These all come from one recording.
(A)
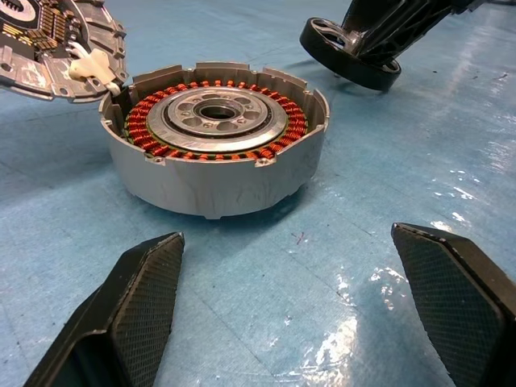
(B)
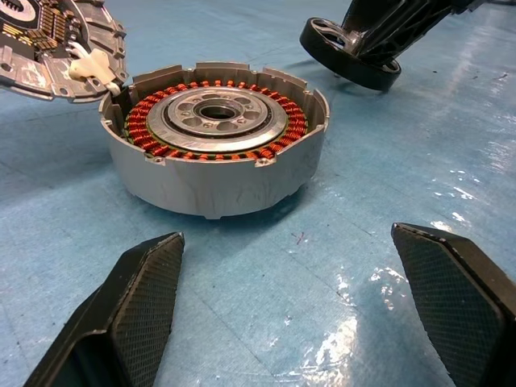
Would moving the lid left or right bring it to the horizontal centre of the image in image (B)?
right

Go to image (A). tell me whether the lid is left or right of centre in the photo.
left

